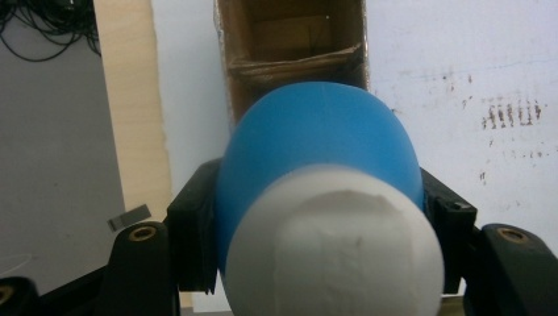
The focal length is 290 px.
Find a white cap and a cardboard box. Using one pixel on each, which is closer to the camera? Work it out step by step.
White cap: at (336, 253), depth ≈ 5.4 cm
Cardboard box: at (294, 41), depth ≈ 36.0 cm
Depths: 5.4 < 36.0
Closer to the camera: white cap
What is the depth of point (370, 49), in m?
0.36
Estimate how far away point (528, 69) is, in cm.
35.6
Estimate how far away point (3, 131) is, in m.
1.12
